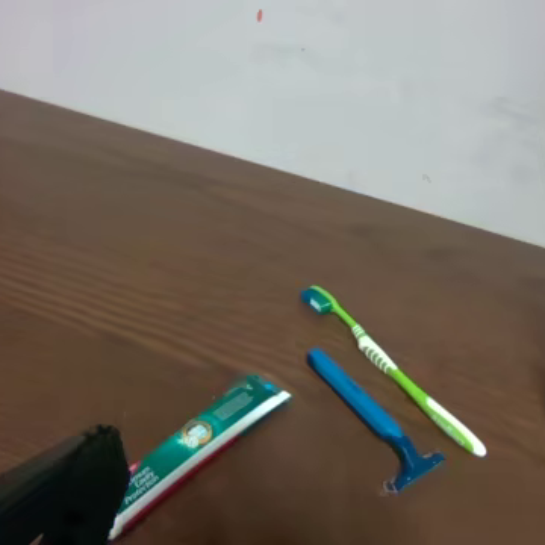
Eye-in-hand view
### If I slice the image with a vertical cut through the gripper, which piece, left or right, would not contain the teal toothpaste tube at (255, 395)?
right

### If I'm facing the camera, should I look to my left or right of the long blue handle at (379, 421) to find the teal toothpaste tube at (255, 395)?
right

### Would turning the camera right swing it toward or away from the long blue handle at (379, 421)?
toward

